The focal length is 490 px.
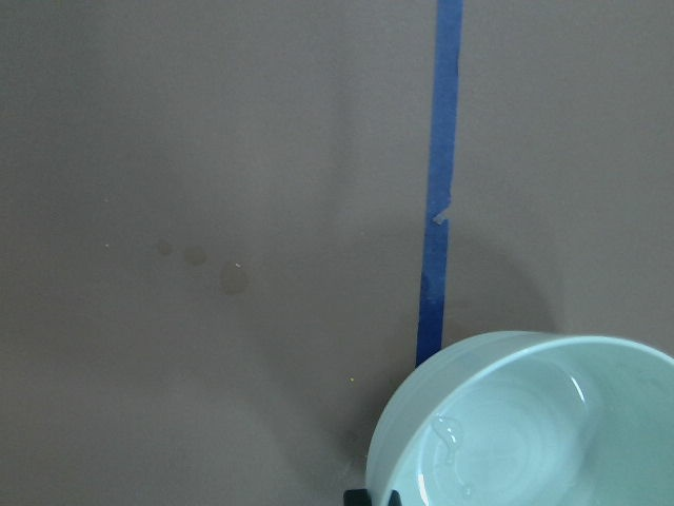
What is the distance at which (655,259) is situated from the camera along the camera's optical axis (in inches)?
8.00

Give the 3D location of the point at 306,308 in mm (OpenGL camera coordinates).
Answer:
(-11, -20, -186)

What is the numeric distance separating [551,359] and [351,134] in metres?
0.12

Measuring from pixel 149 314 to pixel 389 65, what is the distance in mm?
126

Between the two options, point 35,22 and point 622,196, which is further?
point 622,196

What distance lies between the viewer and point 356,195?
18.3 centimetres

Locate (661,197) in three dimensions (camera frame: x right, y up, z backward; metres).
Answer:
(0.134, 0.024, -0.200)

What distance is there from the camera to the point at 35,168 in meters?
0.17

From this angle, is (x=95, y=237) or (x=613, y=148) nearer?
(x=95, y=237)

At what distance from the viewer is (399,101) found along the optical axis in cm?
18.1

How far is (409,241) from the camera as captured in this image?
0.616 ft

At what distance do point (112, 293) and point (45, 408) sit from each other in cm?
4.9

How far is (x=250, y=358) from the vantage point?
0.608 ft

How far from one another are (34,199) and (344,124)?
0.366ft

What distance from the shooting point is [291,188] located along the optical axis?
17.9 centimetres

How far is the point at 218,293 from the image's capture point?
0.18m

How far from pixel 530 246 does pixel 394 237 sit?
5.6 cm

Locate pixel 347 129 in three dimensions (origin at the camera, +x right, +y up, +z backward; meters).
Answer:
(0.004, 0.046, -0.180)

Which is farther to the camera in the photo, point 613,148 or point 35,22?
point 613,148

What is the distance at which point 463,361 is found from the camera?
0.17 meters

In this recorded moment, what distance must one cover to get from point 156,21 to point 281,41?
0.04m
